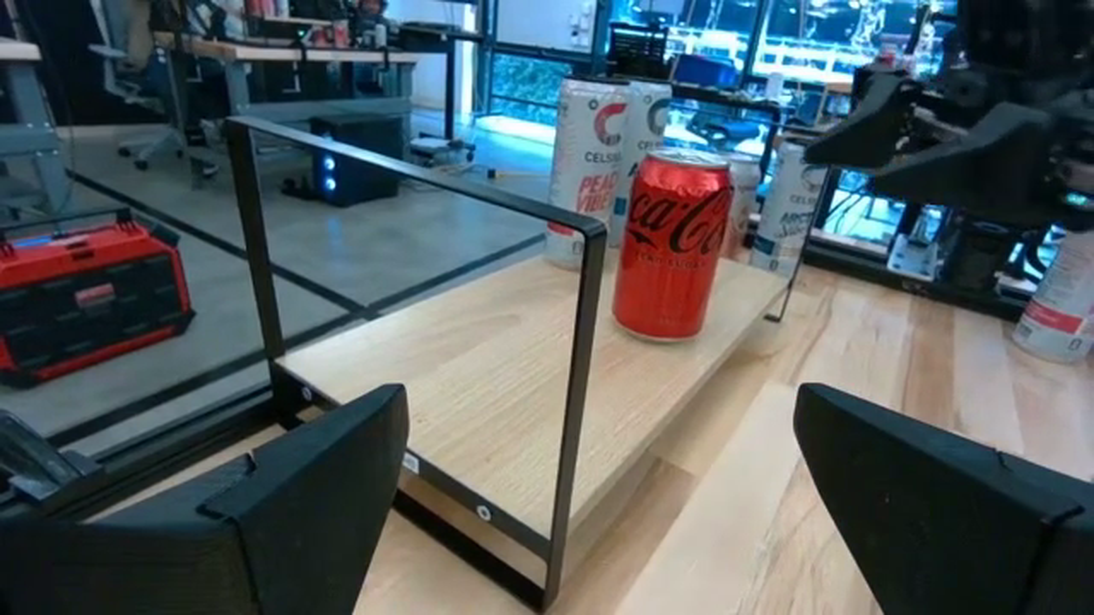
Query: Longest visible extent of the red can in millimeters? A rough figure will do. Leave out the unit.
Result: 130
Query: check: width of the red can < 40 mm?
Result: no
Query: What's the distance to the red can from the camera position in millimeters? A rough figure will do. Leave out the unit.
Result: 352
